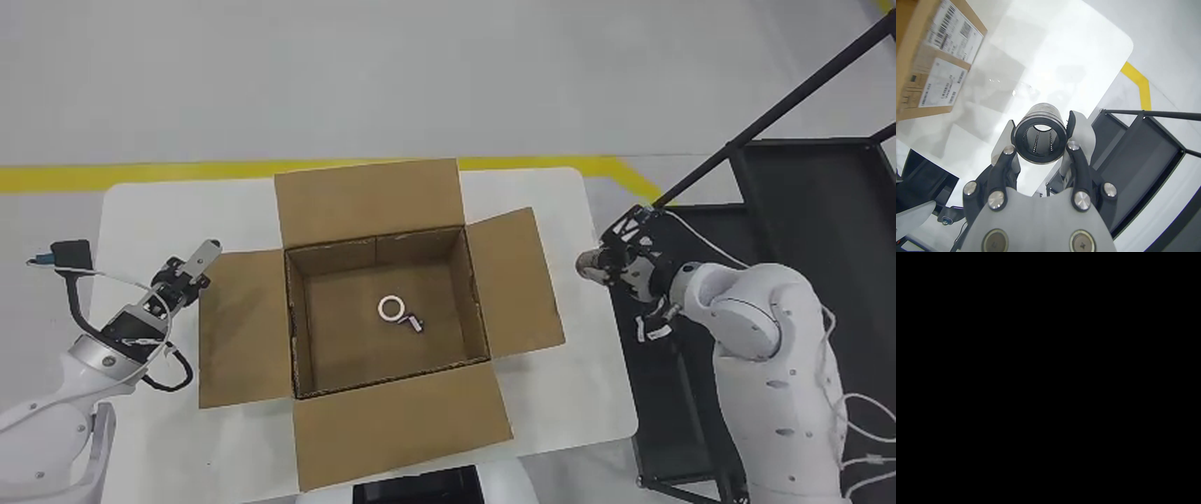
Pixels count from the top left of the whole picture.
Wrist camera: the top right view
The camera sees the linear bearing at column 1043, row 112 at a depth of 0.104 meters.
From the lens, point column 1127, row 144 is about 0.551 meters away.
A string stretched from point column 1040, row 121 to the linear bearing at column 1043, row 112 would measure 0.011 meters.
